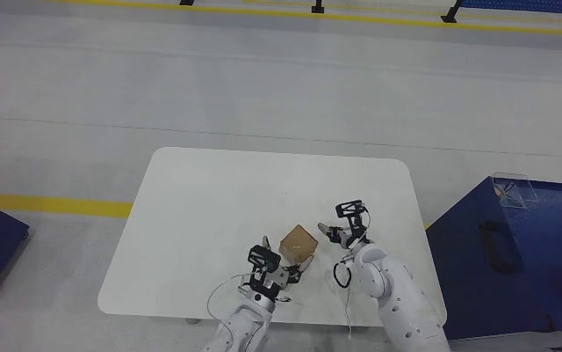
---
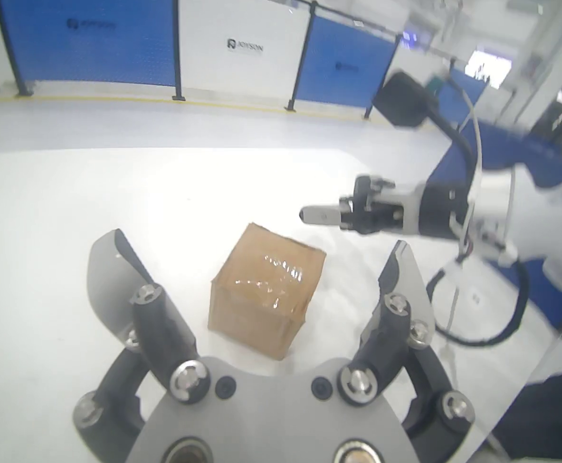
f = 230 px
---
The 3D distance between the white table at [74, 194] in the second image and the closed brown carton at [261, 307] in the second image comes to 0.34 metres.
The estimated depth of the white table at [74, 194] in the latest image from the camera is 0.31 metres.
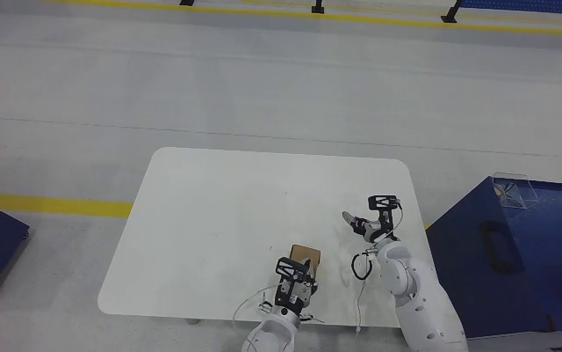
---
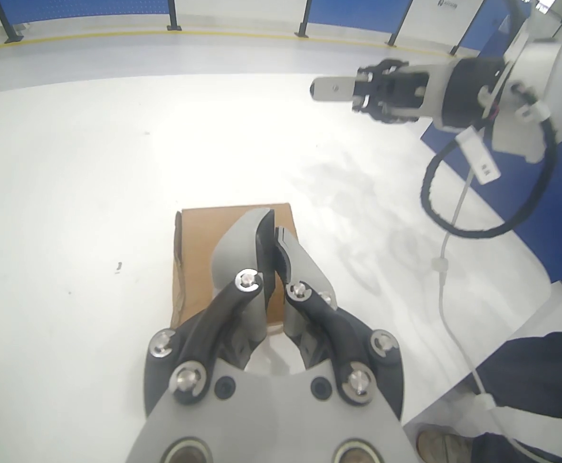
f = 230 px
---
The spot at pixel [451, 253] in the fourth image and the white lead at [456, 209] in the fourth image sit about 0.08 metres from each other.
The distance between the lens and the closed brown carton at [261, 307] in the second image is 0.17 metres.
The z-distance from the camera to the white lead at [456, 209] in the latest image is 0.33 metres.
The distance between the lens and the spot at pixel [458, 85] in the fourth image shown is 0.16 metres.
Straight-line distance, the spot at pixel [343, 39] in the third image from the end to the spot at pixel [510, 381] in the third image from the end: 3.63 metres.
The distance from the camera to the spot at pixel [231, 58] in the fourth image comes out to 2.06 metres.
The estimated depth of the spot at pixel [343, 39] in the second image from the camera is 2.75 metres.
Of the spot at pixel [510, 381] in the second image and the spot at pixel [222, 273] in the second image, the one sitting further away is the spot at pixel [510, 381] in the second image.
